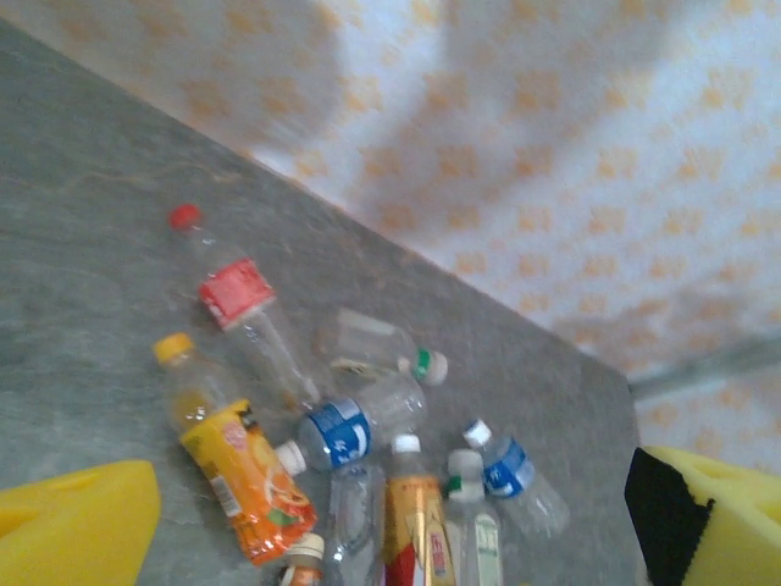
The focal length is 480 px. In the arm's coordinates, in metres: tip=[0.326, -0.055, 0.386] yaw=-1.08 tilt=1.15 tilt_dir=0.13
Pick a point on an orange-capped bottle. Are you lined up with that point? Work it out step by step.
Orange-capped bottle: pixel (270, 513)
Going straight down, the gripper lands at: (79, 565)
Error right in the image ≈ 0.116 m
Error up in the image ≈ 0.039 m
Image right, in the arm's axes = (cos(yaw), sin(yaw)) = (cos(-1.08), sin(-1.08)) = (0.471, -0.882)
Image up, in the arm's axes = (-sin(yaw), cos(yaw)) = (0.882, 0.471)
Move = error right × image right + error up × image up = 0.116 × (0.471, -0.882) + 0.039 × (0.882, 0.471) = (0.089, -0.084) m
New position = tip + move = (0.326, -0.055) + (0.089, -0.084) = (0.415, -0.139) m
Length of the move = √(0.089² + (-0.084)²) = 0.122 m
Lined up (within 0.02 m)? 0.122 ≥ 0.02, so no
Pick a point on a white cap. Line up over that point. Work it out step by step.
White cap: pixel (288, 452)
Going straight down, the gripper lands at: (79, 565)
Error right in the image ≈ 0.141 m
Error up in the image ≈ 0.097 m
Image right, in the arm's axes = (cos(yaw), sin(yaw)) = (cos(-1.08), sin(-1.08)) = (0.471, -0.882)
Image up, in the arm's axes = (-sin(yaw), cos(yaw)) = (0.882, 0.471)
Move = error right × image right + error up × image up = 0.141 × (0.471, -0.882) + 0.097 × (0.882, 0.471) = (0.152, -0.079) m
New position = tip + move = (0.326, -0.055) + (0.152, -0.079) = (0.478, -0.134) m
Length of the move = √(0.152² + (-0.079)²) = 0.171 m
Lined up before moving (within 0.02 m)? 0.171 ≥ 0.02, so no
